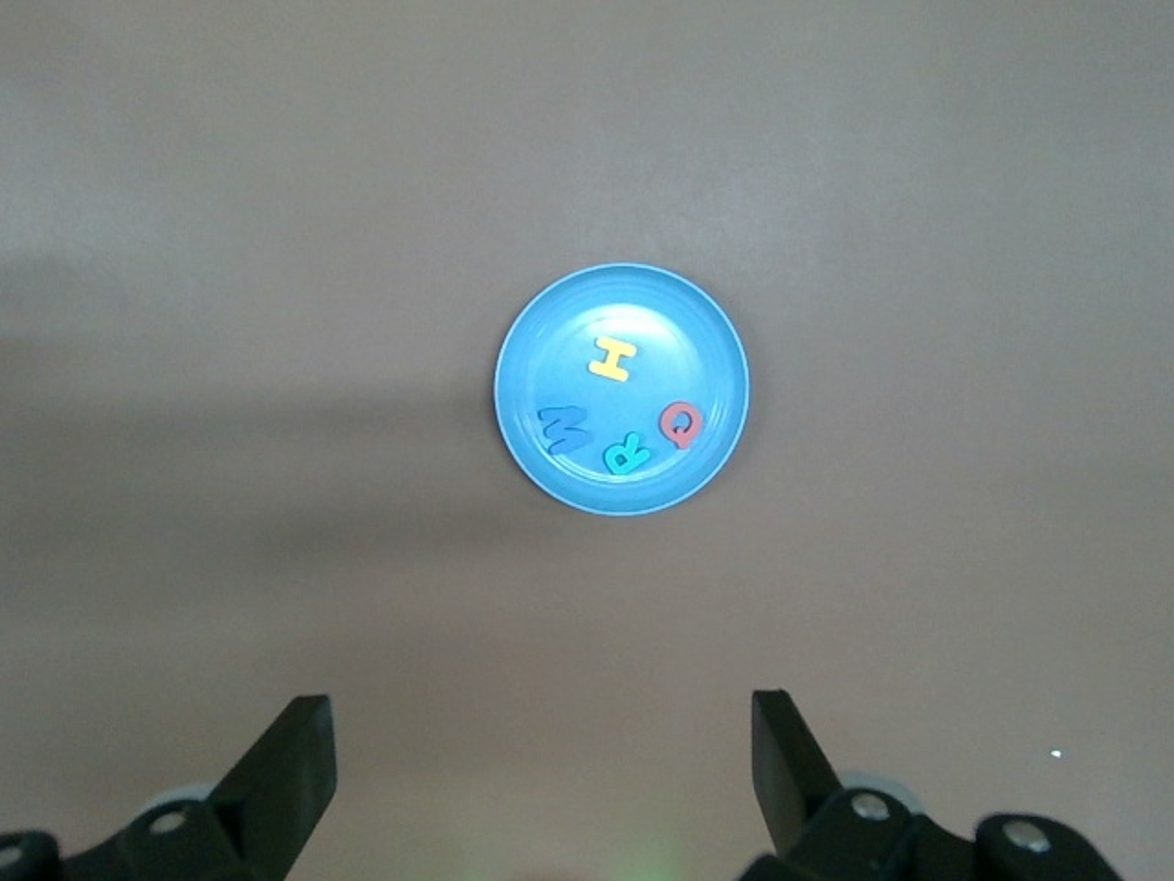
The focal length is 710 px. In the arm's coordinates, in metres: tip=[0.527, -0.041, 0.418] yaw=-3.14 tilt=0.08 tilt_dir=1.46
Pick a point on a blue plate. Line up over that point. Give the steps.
Blue plate: at (620, 386)
Going straight down, the gripper lands at: (576, 419)
Error right in the image ≈ 0.036 m
Error up in the image ≈ 0.025 m
Image right, in the arm's axes = (cos(yaw), sin(yaw)) = (cos(-3.14), sin(-3.14)) = (-1.000, -0.002)
Image up, in the arm's axes = (-sin(yaw), cos(yaw)) = (0.002, -1.000)
Move = error right * image right + error up * image up = 0.036 * (-1.000, -0.002) + 0.025 * (0.002, -1.000) = (-0.036, -0.025) m
Target = tip + move = (0.527, -0.041) + (-0.036, -0.025) = (0.491, -0.066) m
Distance to move = sqrt((-0.036)^2 + (-0.025)^2) = 0.044 m
Lined up to begin with (within 0.02 m)? 0.044 >= 0.02, so no
